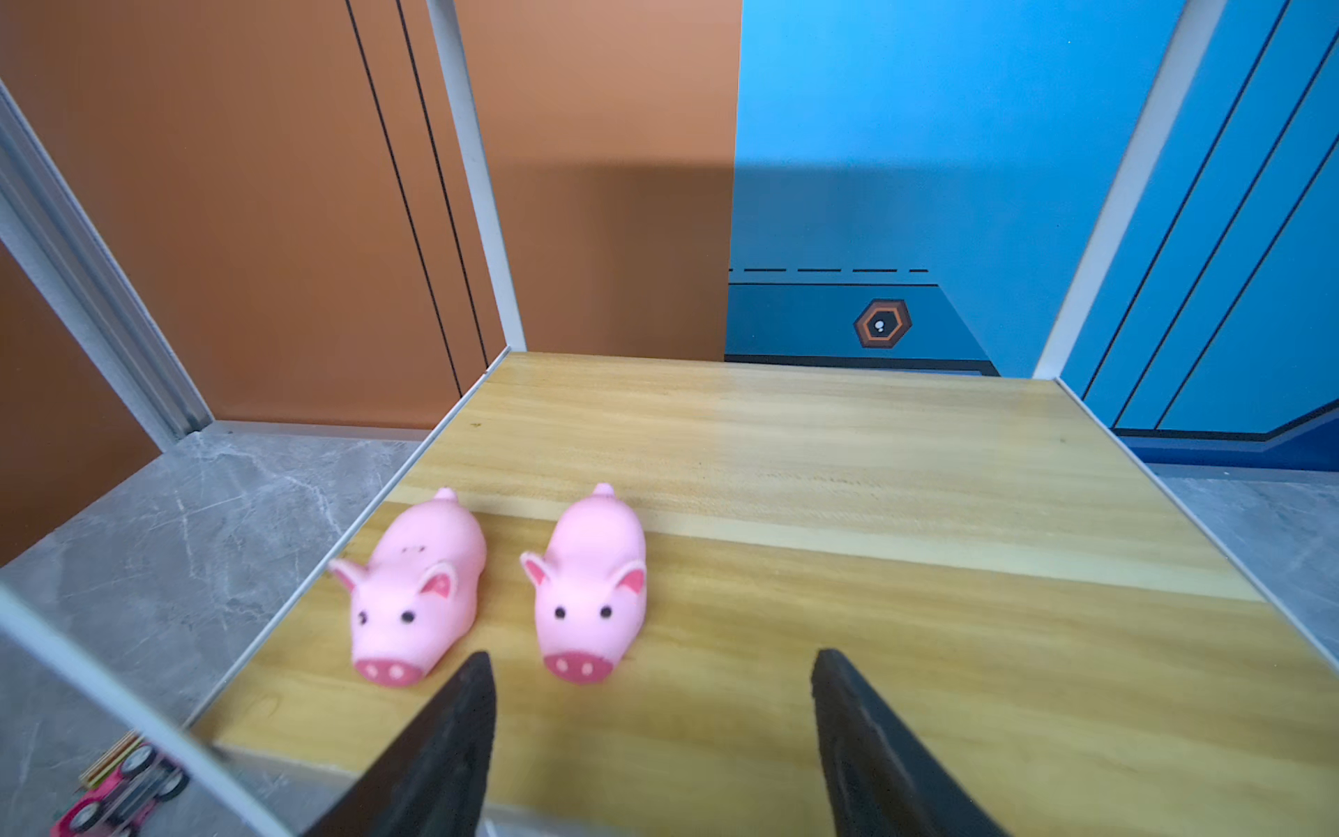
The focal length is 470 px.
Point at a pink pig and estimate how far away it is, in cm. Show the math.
Position in the image: (415, 588)
Opposite edges: (379, 542), (450, 645)
Apparent size = √((450 - 379)² + (645 - 542)²) = 125 px
Physical size ≈ 3.3 cm
Depth = focal length × physical size / apparent size = 470 × 3.3 / 125 = 12.4 cm
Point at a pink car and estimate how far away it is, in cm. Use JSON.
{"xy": [146, 780], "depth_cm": 23.7}
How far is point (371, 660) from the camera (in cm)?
11.8
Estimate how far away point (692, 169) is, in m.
0.36
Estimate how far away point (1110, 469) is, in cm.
18.2
